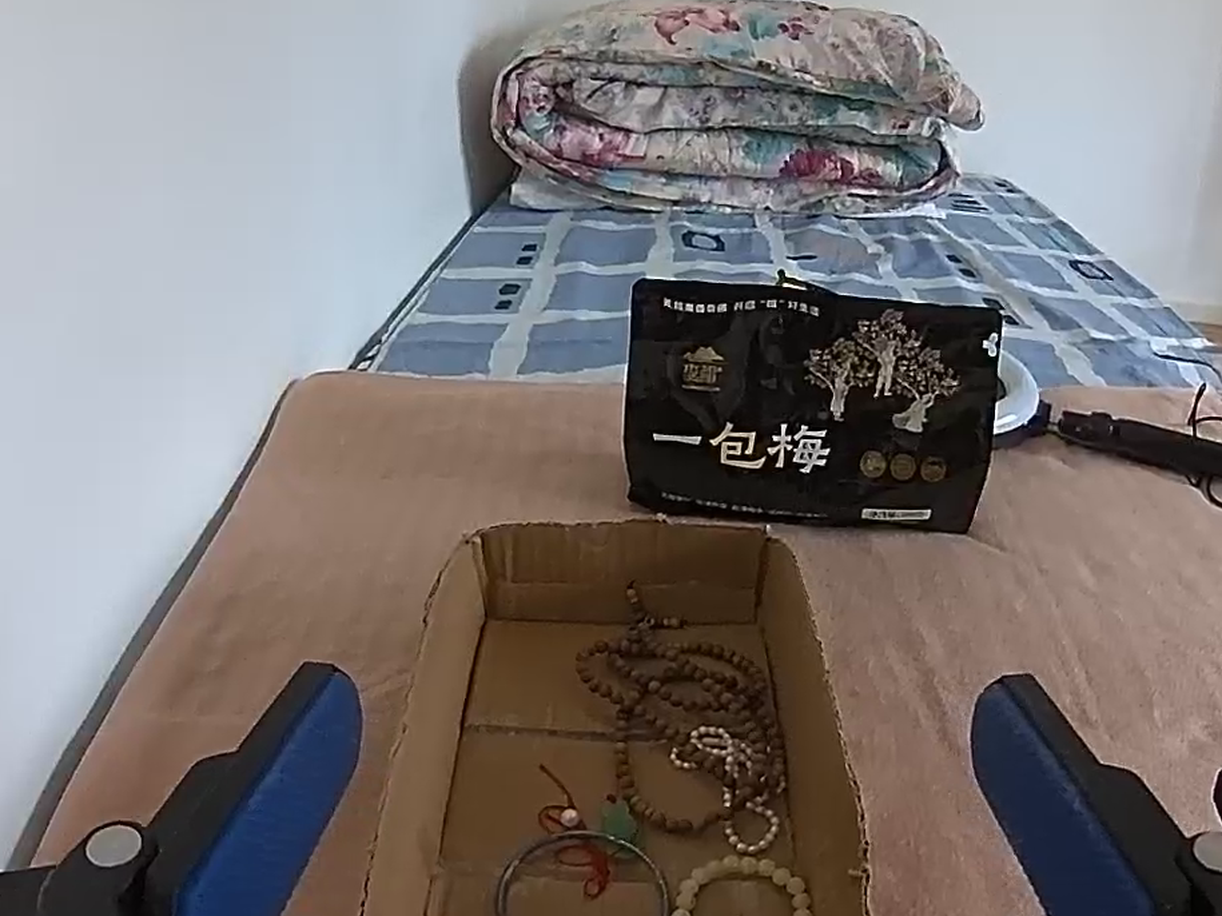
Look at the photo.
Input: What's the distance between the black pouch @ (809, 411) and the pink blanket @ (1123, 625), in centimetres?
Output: I'd say 24.4 centimetres.
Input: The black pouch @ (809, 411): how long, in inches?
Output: Maybe 9.3 inches.
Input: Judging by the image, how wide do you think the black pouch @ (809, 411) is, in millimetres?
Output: Roughly 152 millimetres.
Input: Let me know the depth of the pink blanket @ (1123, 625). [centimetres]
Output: 44.4 centimetres, roughly.
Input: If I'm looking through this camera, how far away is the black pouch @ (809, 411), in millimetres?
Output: 514 millimetres or so.
